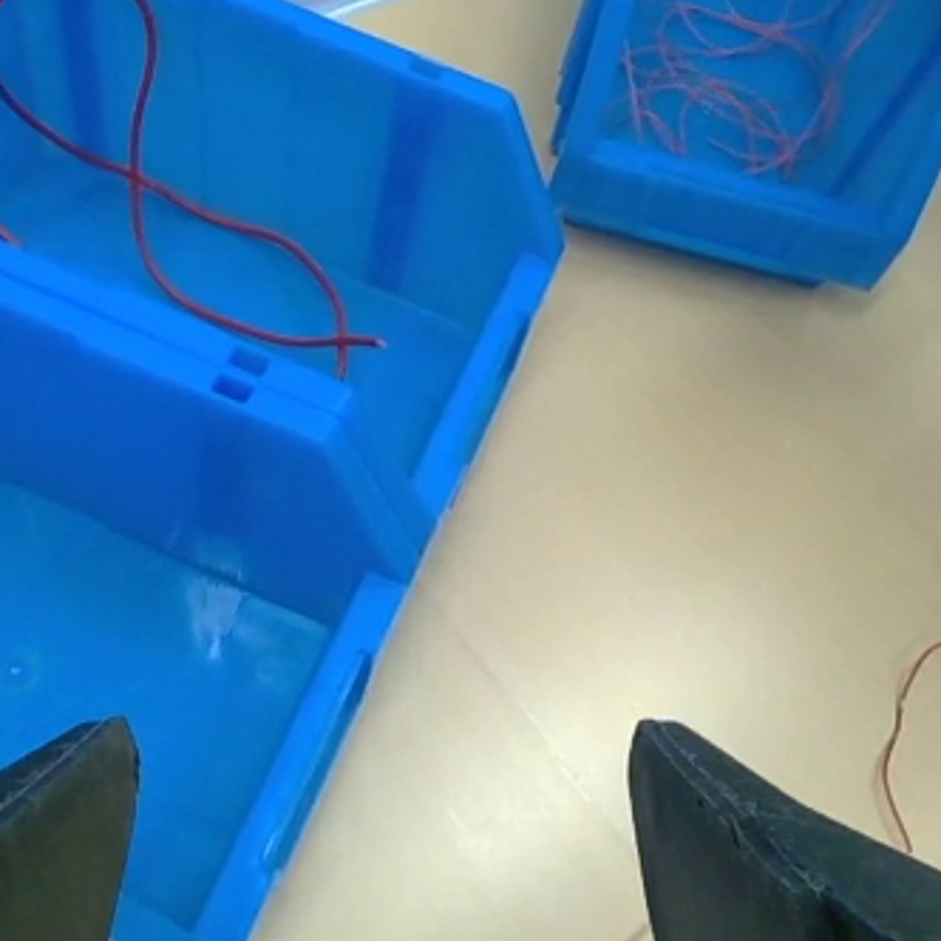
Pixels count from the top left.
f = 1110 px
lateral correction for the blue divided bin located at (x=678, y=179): right
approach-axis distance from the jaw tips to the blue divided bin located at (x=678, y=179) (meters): 0.346
